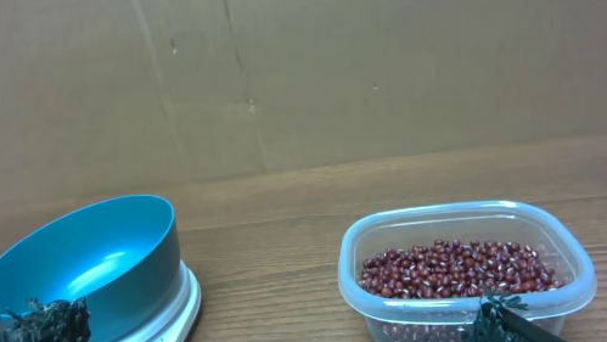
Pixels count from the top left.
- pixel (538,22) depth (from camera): 52.3 cm
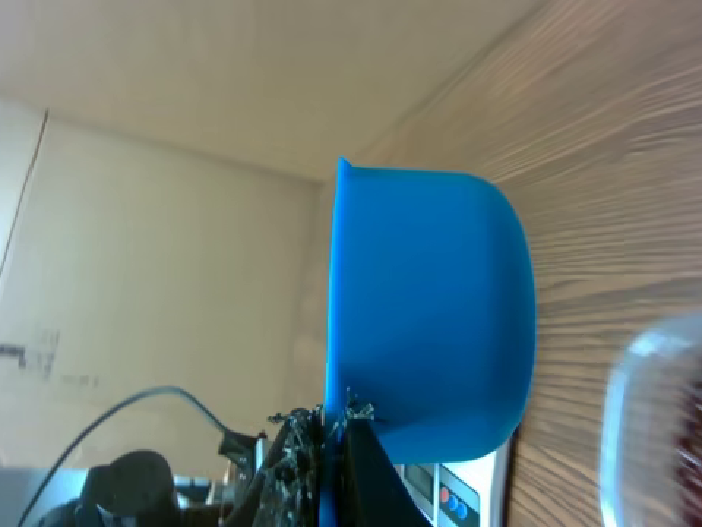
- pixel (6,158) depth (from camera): 97.9 cm
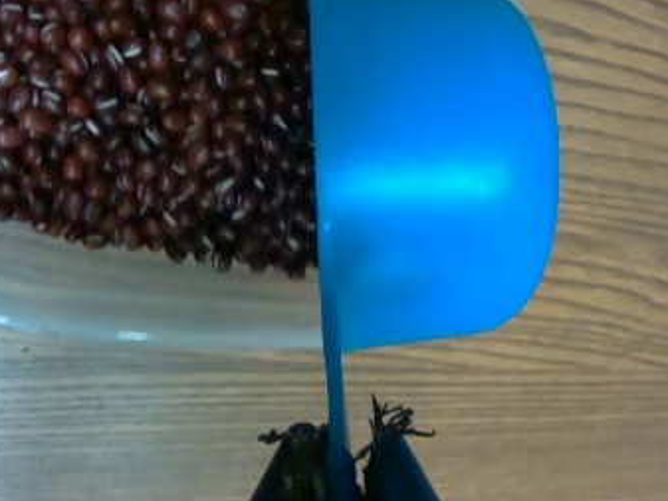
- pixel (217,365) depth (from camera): 26.9 cm
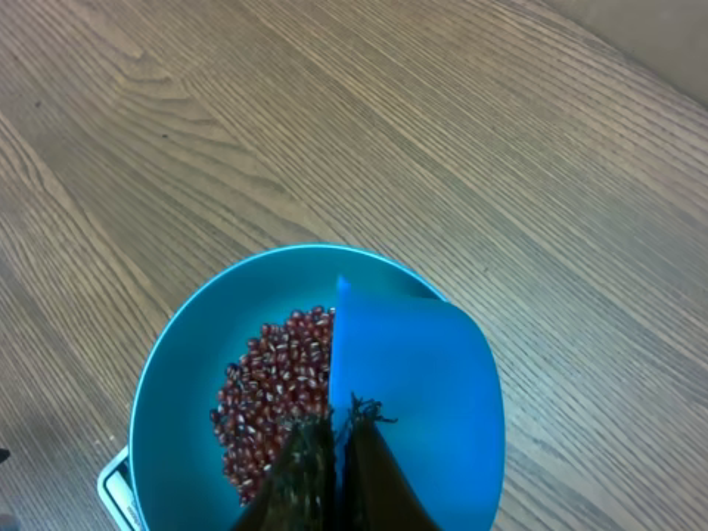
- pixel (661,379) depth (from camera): 29.6 cm
